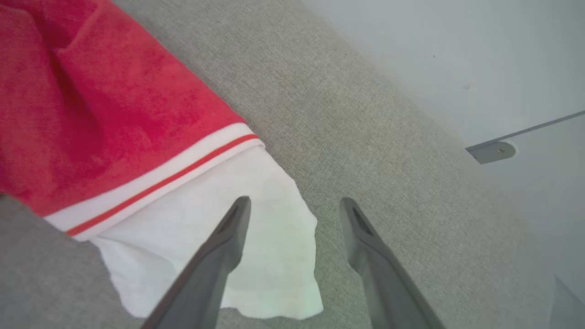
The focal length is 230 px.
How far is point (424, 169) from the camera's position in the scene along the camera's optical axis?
0.655 feet

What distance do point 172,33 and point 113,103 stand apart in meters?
0.066

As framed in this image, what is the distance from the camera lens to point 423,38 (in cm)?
27.5

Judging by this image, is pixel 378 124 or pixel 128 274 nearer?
pixel 128 274

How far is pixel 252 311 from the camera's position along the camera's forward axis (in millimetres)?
135

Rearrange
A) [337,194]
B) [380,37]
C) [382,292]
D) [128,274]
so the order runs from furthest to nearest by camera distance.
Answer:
[380,37] > [337,194] > [128,274] > [382,292]

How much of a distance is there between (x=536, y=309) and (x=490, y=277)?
10.0 cm

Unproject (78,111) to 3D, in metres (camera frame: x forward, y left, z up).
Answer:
(0.129, 0.124, 0.031)

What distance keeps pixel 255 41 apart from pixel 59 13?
0.127m

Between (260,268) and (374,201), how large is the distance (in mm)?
99

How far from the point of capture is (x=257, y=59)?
0.570ft

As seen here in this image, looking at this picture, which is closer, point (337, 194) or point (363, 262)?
point (363, 262)

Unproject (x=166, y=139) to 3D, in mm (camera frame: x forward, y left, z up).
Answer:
(136, 75, 15)

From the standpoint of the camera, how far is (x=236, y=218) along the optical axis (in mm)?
91

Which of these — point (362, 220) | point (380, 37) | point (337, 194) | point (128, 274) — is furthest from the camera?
point (380, 37)

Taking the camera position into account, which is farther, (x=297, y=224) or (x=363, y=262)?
(x=297, y=224)

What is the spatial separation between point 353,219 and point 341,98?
12.7 centimetres

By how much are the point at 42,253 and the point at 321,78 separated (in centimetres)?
21.1

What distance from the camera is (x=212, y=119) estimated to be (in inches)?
5.64

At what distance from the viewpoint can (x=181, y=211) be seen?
0.130 metres

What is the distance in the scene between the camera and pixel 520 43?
226 millimetres

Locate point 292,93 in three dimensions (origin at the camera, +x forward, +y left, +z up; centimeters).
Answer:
(17.5, -0.1, 5.4)

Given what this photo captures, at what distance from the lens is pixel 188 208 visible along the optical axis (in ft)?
0.434
